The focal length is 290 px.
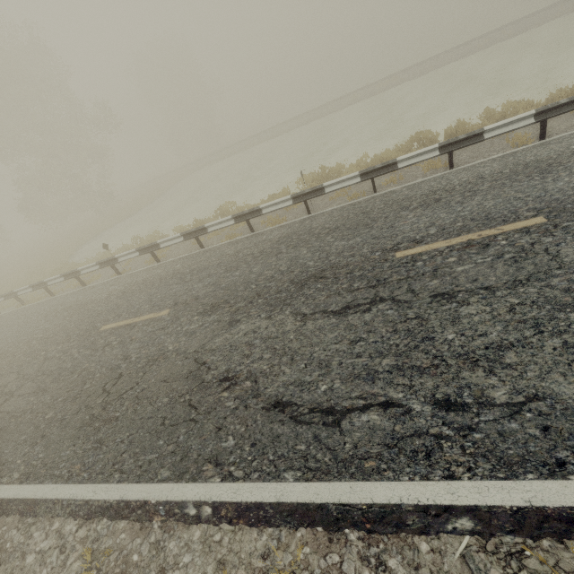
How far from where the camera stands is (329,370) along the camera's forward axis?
3777 mm

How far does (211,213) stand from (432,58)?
101 ft

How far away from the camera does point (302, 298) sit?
5219 millimetres

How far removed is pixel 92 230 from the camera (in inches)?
1013

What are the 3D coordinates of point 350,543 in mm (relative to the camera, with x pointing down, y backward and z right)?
(2231, -2492, 549)

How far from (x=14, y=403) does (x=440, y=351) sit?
8.36 m

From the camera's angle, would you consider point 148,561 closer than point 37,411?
Yes

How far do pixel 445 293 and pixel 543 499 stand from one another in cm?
241

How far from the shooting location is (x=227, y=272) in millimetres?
7391

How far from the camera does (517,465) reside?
2.38 meters

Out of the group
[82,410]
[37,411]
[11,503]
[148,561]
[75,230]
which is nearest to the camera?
[148,561]

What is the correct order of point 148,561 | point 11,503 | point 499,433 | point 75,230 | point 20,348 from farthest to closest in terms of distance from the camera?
point 75,230 → point 20,348 → point 11,503 → point 148,561 → point 499,433

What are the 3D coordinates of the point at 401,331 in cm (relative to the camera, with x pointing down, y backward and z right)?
(59, -382, 152)

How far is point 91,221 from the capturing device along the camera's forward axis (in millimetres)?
30250

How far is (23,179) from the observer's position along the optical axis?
83.4ft

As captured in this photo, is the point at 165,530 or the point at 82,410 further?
the point at 82,410

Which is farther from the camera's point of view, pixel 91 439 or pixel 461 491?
pixel 91 439

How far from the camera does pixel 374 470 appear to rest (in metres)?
2.74

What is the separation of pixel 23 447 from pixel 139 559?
3.53 m

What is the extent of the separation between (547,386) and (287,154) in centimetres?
2457
